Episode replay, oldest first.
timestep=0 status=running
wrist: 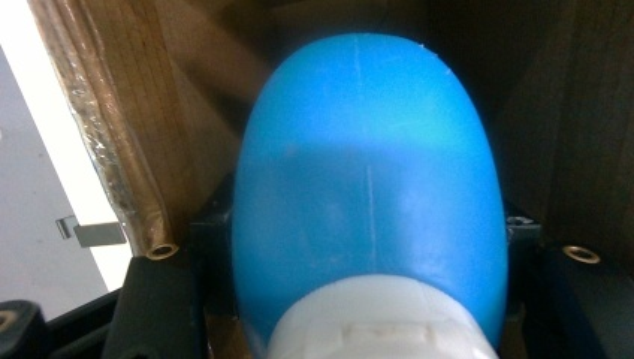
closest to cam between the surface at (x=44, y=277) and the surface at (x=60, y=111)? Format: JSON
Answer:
{"result": "surface at (x=60, y=111)"}
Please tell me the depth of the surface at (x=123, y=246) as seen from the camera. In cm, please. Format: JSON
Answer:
{"result_cm": 27.5}
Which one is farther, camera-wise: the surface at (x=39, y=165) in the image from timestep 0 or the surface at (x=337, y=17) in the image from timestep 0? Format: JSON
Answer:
{"result": "surface at (x=39, y=165) in the image from timestep 0"}
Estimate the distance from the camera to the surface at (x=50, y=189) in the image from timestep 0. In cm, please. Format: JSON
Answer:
{"result_cm": 93.6}
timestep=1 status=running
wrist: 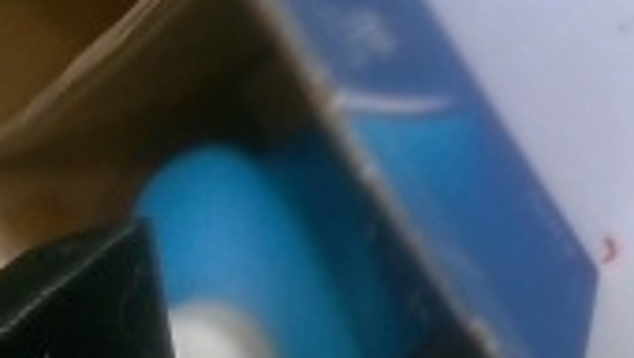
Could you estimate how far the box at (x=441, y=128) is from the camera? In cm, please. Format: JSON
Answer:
{"result_cm": 25.0}
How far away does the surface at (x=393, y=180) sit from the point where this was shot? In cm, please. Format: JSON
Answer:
{"result_cm": 19.2}
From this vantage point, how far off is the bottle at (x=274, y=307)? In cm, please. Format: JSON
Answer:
{"result_cm": 18.8}
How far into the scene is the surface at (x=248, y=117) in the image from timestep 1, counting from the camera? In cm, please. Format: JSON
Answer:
{"result_cm": 36.2}
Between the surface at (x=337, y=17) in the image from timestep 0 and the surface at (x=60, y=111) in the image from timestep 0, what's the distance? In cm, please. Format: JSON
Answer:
{"result_cm": 21.1}
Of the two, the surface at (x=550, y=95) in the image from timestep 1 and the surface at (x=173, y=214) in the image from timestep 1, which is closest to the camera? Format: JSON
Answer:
{"result": "surface at (x=173, y=214) in the image from timestep 1"}
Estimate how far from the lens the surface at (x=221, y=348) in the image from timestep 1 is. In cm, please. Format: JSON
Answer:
{"result_cm": 17.5}
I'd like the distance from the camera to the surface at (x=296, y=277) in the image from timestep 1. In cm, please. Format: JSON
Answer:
{"result_cm": 19.3}
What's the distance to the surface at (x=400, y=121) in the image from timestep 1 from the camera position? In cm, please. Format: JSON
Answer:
{"result_cm": 21.9}
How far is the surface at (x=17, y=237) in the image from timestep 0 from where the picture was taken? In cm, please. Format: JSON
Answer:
{"result_cm": 100.4}
